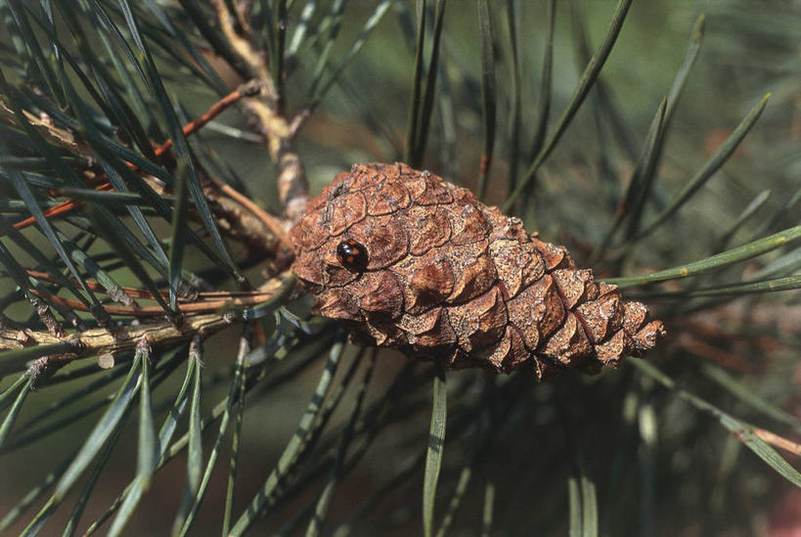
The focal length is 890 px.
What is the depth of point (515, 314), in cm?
10.9
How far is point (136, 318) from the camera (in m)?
0.116
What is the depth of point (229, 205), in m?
0.127
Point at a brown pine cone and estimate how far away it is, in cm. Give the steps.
Pixel: (455, 278)
Edges: (299, 222), (648, 348)
Apparent size = sqrt((648 - 299)^2 + (348 - 222)^2) = 371 px
Actual size ≈ 4.6 cm
Distance from the camera = focal length * actual size / apparent size = 890 * 4.6 / 371 = 11.0 cm
